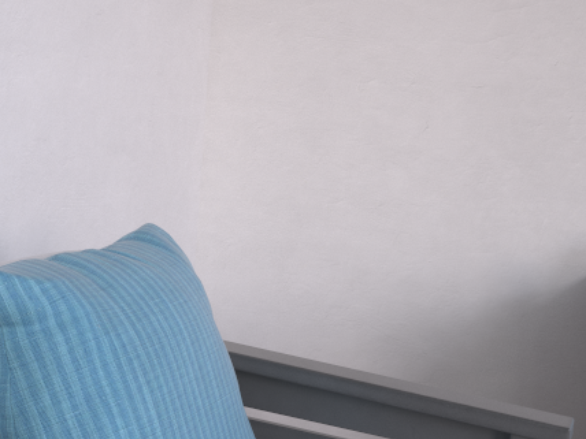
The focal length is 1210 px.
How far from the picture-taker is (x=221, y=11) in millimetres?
3074

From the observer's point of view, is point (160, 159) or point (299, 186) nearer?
point (160, 159)

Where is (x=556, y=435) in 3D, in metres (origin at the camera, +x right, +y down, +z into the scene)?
(0.35, 0.28, 1.67)

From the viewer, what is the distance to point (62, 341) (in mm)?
1307

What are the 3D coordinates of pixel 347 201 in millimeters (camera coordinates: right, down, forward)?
(133, -46, 3048)

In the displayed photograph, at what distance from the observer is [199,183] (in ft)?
10.2

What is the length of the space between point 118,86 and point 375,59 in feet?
2.60

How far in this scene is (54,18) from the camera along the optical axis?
210 centimetres

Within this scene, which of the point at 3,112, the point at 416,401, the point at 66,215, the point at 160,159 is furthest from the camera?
the point at 160,159

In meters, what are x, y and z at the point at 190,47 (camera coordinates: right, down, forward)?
(-0.25, -0.42, 2.93)

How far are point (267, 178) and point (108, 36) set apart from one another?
0.81 metres

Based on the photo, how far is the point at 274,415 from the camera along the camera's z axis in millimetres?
3133

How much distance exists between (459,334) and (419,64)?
2.17 feet

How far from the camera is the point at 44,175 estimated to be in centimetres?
213

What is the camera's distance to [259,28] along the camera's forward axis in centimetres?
306

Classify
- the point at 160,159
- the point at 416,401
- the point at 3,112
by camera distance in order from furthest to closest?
the point at 160,159, the point at 3,112, the point at 416,401

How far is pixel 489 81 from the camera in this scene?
295cm

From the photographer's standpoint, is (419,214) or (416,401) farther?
(419,214)

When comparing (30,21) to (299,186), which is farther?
(299,186)

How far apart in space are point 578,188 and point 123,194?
1097mm

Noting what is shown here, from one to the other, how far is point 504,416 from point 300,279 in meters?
1.43

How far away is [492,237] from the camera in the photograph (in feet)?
9.79

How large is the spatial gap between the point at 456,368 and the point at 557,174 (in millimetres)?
530
